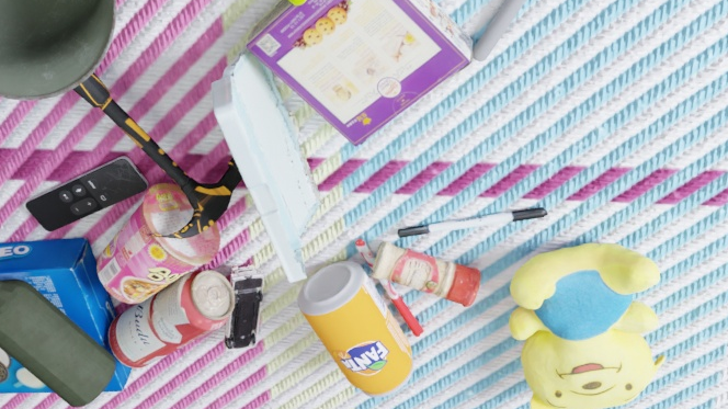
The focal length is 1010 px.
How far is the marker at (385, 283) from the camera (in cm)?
107.9
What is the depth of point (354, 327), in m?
1.037
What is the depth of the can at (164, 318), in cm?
110.6
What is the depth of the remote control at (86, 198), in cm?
108.2
